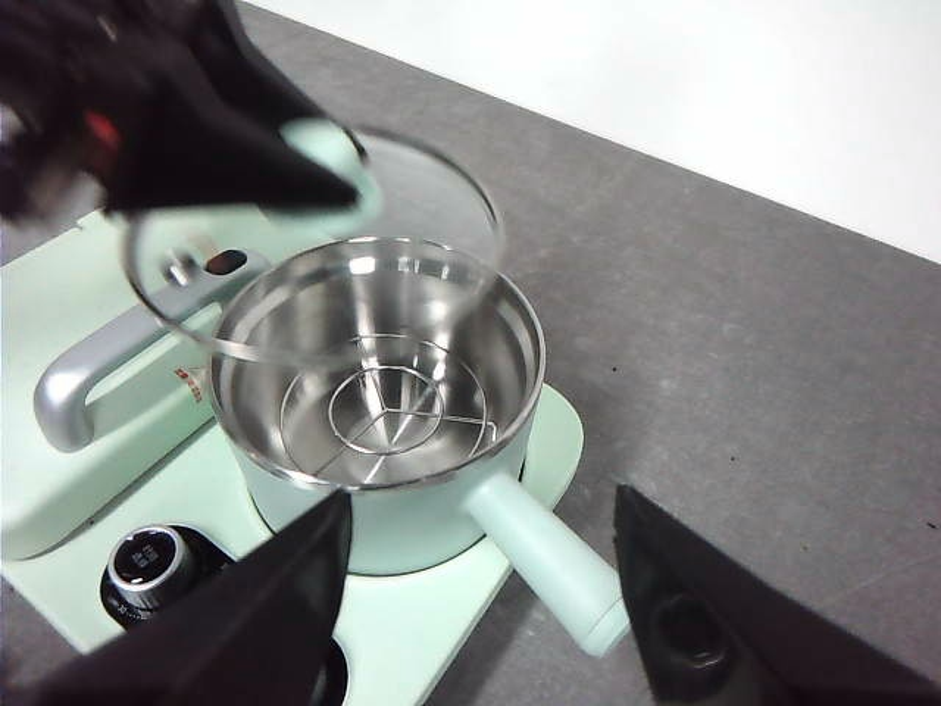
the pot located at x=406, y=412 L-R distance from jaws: left by 4.3cm
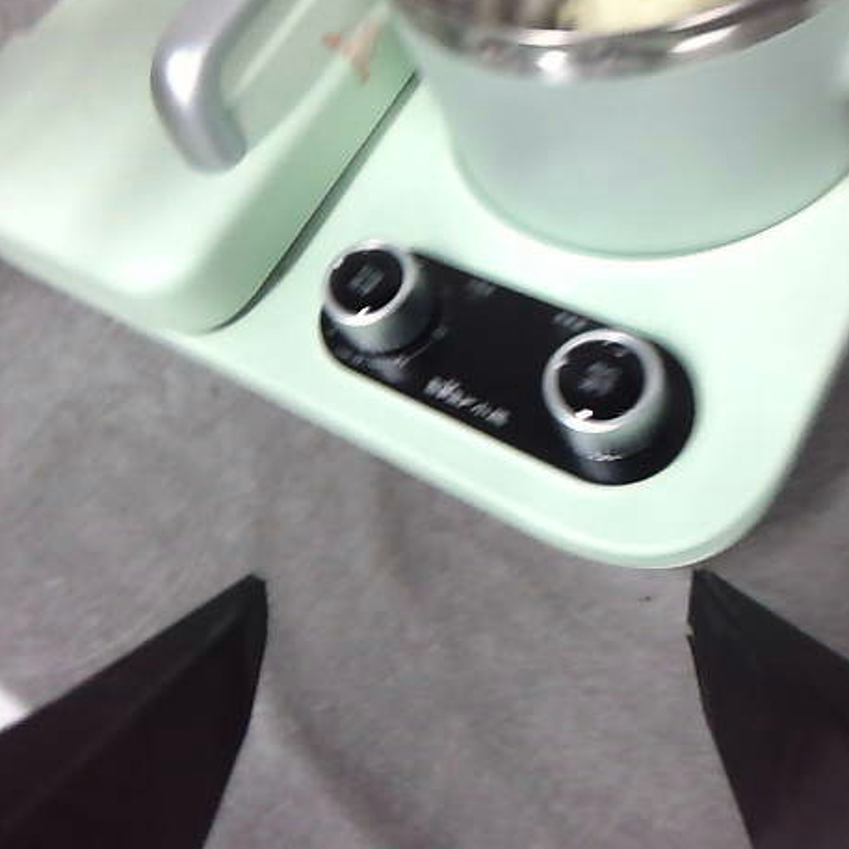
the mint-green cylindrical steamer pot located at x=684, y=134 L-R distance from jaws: right by 5.5cm
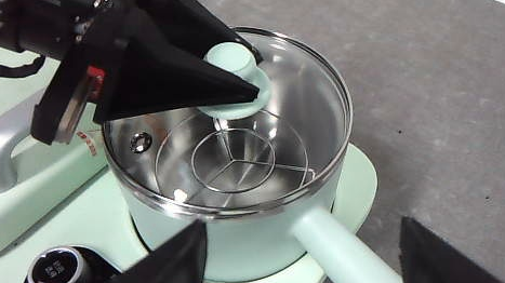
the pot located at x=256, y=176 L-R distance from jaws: left by 3.3cm
